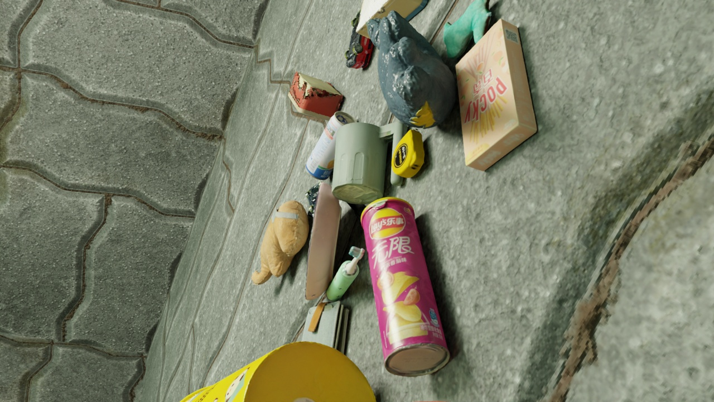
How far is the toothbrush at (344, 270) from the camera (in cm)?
72.2
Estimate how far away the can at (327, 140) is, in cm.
98.7
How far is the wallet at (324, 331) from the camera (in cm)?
81.0
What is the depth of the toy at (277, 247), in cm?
108.2
